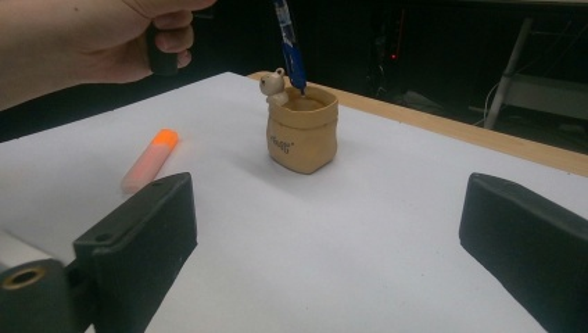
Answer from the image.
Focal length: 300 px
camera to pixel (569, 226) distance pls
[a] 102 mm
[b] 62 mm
b
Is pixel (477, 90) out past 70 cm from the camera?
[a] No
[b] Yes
b
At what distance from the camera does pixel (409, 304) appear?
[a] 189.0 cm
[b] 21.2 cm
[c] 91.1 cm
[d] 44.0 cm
b
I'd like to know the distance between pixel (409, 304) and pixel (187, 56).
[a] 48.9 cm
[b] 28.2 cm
b
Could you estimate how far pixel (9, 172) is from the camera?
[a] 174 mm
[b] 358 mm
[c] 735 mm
b
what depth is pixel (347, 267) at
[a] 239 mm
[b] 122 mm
a
